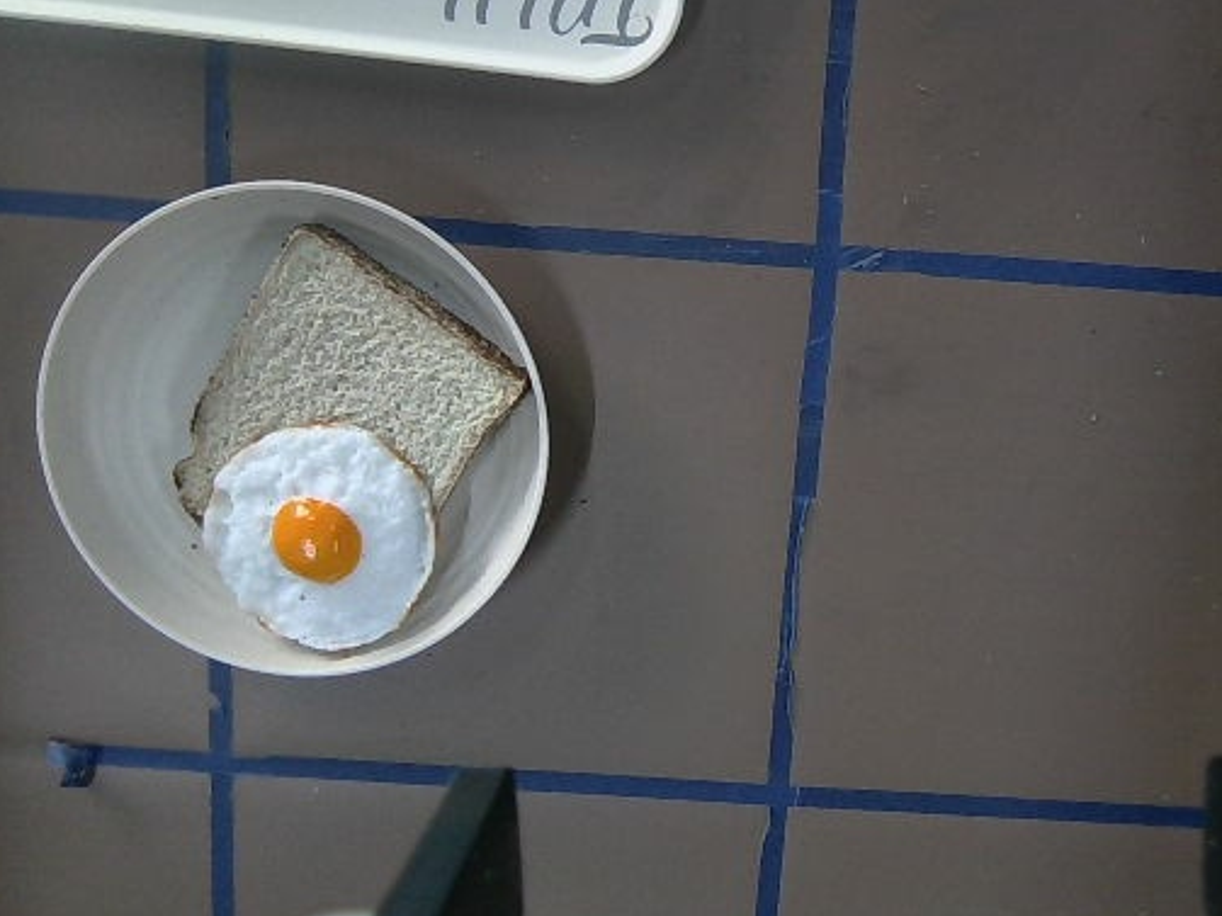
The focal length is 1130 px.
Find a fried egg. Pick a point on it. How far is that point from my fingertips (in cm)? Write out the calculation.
Where the fingertips would meet: pixel (853, 786), depth ≈ 16.0 cm
Fried egg: pixel (319, 518), depth ≈ 44.3 cm
Ahead = object depth − fingertip depth = 44.3 − 16.0 = 28.3 cm
Right of the fingertips ≈ -18.8 cm
Down from the fingertips ≈ -0.3 cm
Total distance = √(ahead² + right² + down²) = √(28.3² + (-18.8)² + (-0.3)²) = 34.0 cm
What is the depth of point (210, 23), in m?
0.437
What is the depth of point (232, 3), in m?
0.438
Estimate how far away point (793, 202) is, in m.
0.456
